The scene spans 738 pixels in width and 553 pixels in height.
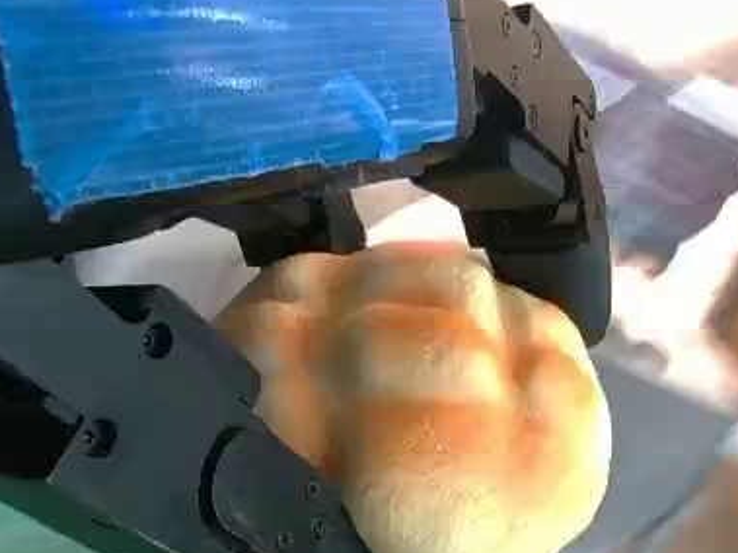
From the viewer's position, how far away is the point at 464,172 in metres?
0.103

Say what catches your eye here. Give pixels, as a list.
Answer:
- bun (437,423)

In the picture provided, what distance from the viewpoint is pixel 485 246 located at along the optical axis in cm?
13.7

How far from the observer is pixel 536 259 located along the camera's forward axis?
135mm

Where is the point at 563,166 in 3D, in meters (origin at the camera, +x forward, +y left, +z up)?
(0.115, -0.030, 0.017)

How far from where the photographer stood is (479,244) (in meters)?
0.137

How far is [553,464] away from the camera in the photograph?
0.360 ft

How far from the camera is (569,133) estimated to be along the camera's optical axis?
11.7 cm

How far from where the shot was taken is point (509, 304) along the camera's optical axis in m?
0.126

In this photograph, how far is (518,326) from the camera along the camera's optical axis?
0.124m

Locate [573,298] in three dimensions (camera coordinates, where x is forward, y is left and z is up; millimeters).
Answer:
(138, -38, -4)
